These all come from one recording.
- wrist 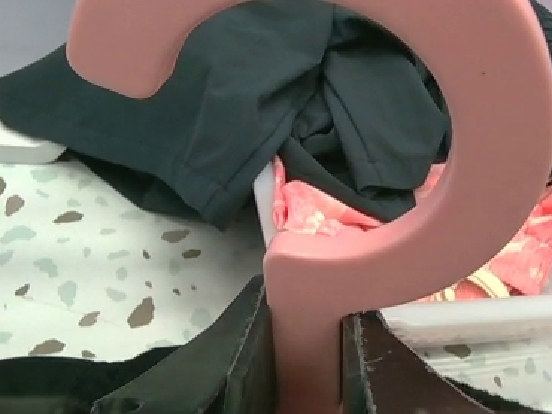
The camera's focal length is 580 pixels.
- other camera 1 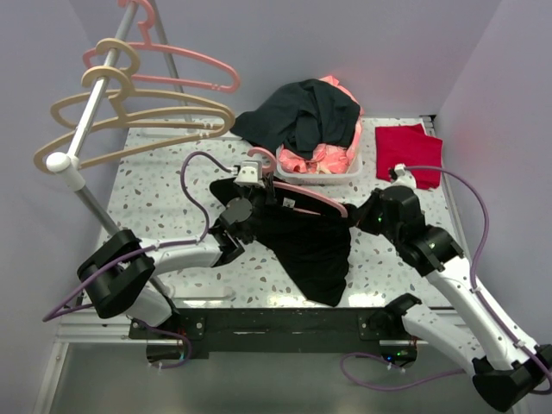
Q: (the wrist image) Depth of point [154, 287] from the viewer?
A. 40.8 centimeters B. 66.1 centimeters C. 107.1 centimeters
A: A
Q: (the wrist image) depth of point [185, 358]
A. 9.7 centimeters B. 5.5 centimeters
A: A
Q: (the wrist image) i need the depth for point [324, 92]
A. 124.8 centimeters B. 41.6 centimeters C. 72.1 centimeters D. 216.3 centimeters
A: B
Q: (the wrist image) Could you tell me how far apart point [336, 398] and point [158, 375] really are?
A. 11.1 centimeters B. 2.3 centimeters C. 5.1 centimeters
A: C
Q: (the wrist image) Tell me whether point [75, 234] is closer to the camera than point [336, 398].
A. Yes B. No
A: B
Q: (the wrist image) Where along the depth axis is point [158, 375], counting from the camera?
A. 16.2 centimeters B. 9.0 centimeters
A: B
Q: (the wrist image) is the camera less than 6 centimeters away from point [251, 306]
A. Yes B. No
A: B
